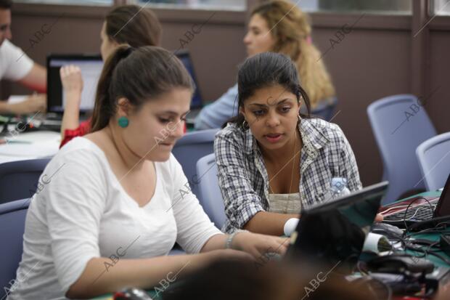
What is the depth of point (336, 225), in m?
2.75
